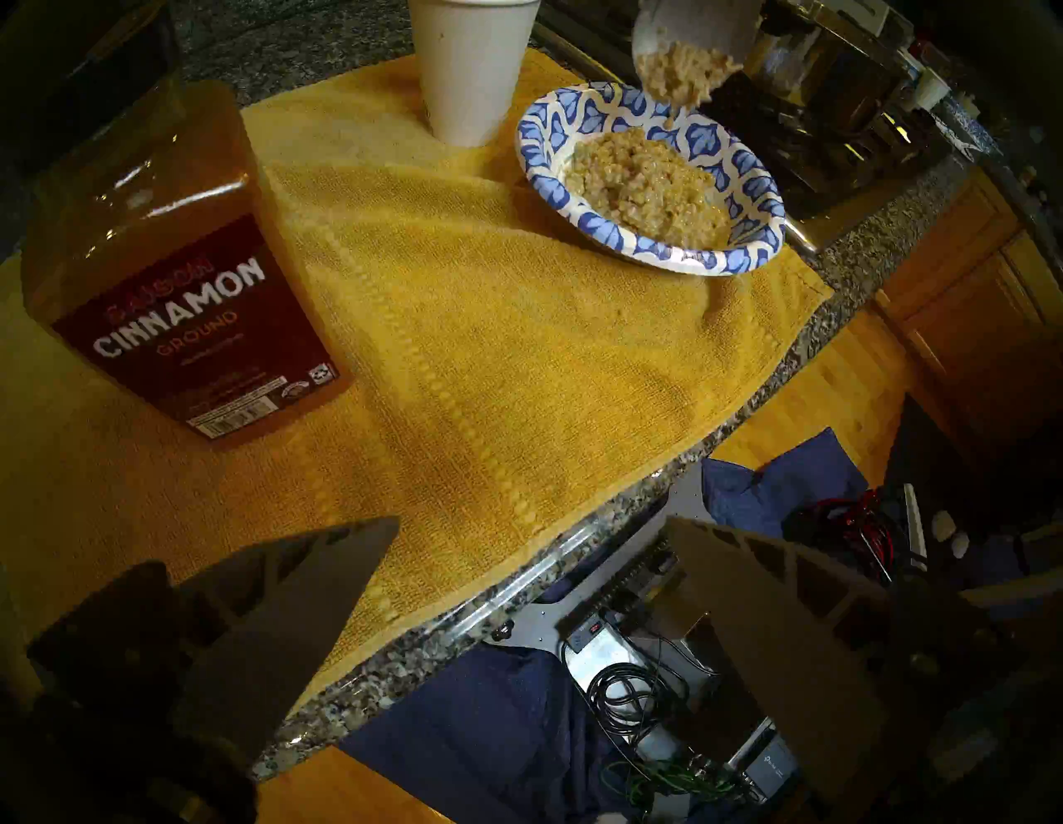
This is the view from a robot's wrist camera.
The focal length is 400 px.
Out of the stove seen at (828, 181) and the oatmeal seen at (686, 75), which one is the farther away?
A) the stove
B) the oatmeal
A
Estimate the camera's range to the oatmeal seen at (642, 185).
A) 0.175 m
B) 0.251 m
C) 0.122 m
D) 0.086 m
B
